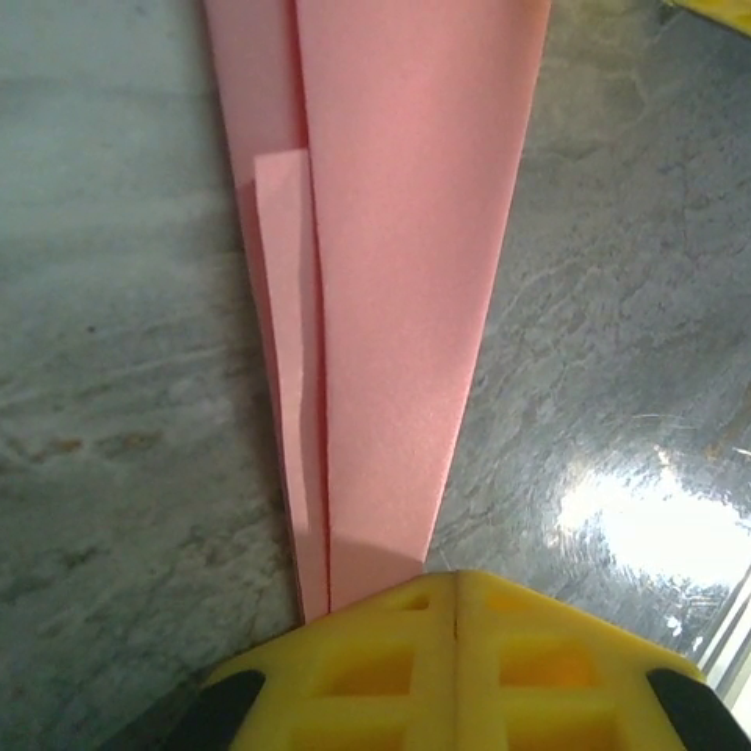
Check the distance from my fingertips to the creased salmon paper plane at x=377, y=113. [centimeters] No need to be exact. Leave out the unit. 7
